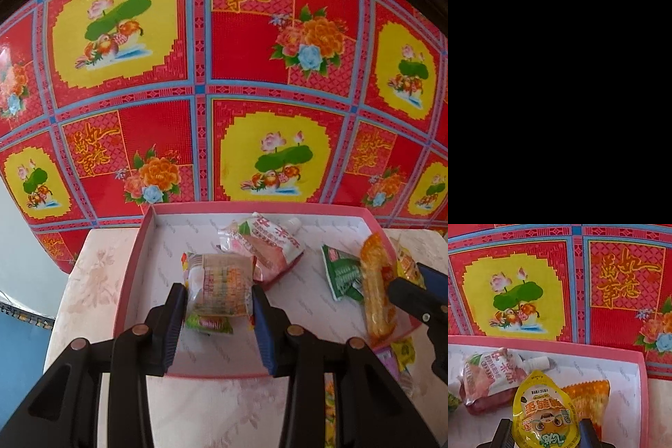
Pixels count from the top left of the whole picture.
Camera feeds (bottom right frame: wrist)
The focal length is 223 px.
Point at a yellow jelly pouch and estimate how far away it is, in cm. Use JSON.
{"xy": [545, 420], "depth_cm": 10.7}
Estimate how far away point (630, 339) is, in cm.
21.6
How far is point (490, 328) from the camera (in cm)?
25.8
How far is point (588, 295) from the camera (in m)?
0.197
